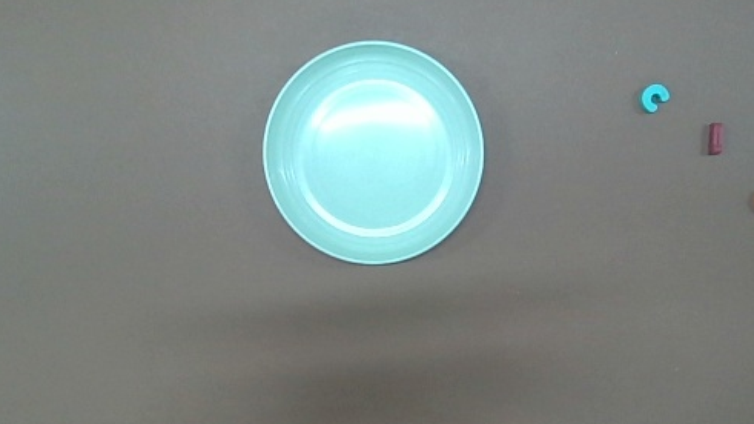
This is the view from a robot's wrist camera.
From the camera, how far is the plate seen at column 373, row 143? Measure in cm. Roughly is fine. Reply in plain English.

In camera coordinates, the plate seen at column 373, row 143 has a depth of 55 cm.

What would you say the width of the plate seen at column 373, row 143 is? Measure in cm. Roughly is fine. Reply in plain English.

The span of the plate seen at column 373, row 143 from edge to edge is 20 cm.

